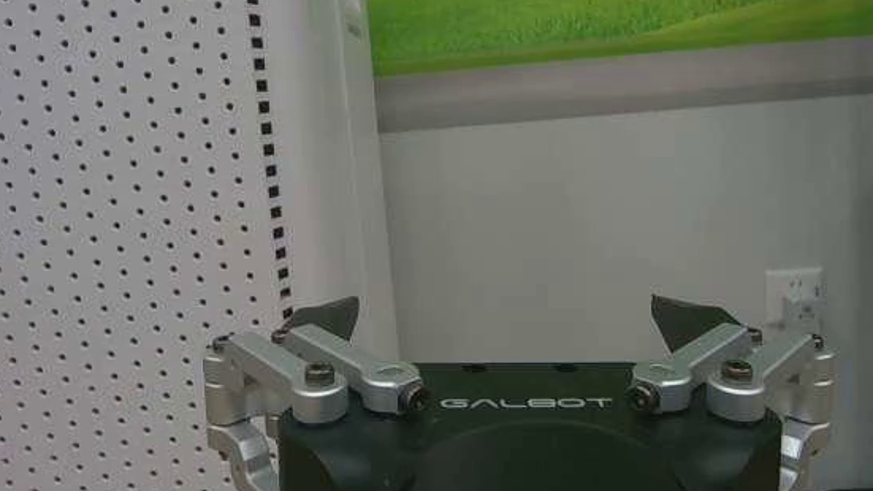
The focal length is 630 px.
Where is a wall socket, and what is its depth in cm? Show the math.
Pixel: (794, 292)
Edges: (766, 299), (823, 299)
Apparent span = 823 - 766 = 57 px
Actual span: about 8.0 cm
Depth = focal length * actual span / apparent span = 630 * 8.0 / 57 = 88.4 cm
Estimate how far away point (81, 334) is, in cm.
42.1
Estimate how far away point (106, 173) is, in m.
0.41
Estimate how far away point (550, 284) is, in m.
0.97
